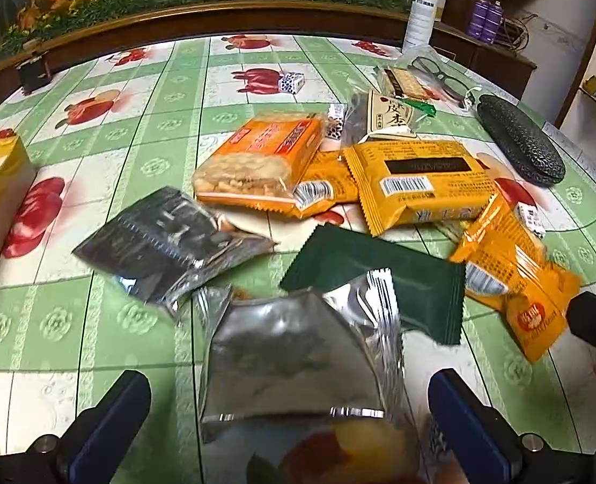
The silver packet at pixel (300, 353) is how far from the camera? Give it in cm. A rough figure will do. (Use 'n/a' if it's out of view.) -> The silver packet at pixel (300, 353) sits 12 cm from the camera.
Where in the image can you see a dark green packet? (Use 'n/a' if it's out of view.) -> (422, 288)
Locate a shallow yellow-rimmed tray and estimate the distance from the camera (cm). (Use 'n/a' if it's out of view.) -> n/a
